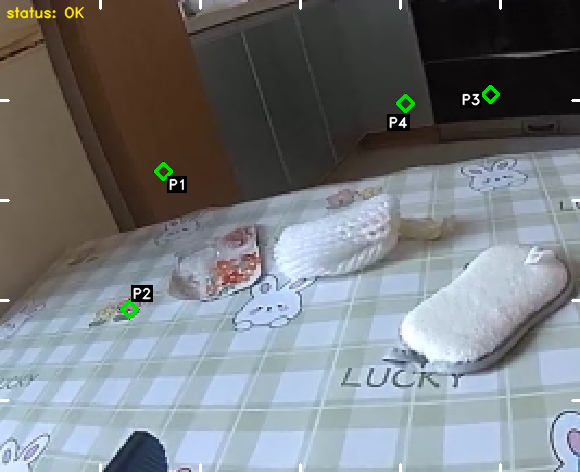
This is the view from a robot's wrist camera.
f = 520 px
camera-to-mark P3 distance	2.01 metres
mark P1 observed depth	1.12 metres
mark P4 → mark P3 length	0.38 metres
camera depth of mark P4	2.21 metres
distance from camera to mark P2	0.60 metres
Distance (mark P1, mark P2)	0.57 metres
